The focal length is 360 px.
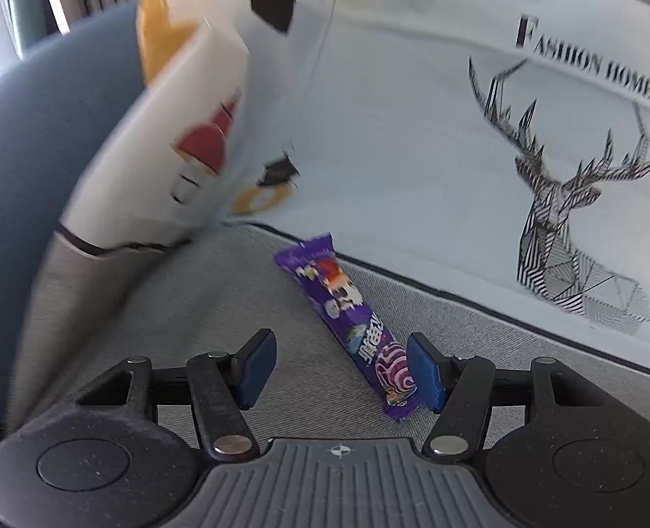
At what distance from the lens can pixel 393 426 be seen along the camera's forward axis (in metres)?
0.177

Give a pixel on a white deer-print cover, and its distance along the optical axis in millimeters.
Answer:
(517, 144), 260 millimeters

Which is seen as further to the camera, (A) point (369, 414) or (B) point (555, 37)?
(B) point (555, 37)

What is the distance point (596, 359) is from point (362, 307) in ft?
0.519

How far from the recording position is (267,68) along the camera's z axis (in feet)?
0.869

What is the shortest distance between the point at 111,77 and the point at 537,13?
1.024 feet

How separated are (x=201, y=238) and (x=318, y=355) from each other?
120mm

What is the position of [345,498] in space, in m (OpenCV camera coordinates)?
(0.003, 0.035, 0.046)

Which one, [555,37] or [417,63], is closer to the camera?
[555,37]

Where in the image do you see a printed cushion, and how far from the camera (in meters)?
[188, 120], 0.180 meters

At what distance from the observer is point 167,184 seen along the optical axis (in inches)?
7.64

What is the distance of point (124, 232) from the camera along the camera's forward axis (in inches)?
6.96

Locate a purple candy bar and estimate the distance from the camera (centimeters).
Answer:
(353, 321), 19.0 centimeters

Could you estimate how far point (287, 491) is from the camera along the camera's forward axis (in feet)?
0.157

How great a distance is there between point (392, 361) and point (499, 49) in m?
0.252

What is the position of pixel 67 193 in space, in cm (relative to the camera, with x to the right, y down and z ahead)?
(-14.0, -3.6, 16.0)

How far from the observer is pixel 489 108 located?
0.260 metres

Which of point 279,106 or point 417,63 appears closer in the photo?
point 417,63

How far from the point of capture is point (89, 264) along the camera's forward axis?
15.8 centimetres

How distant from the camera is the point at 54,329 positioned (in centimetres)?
15.6
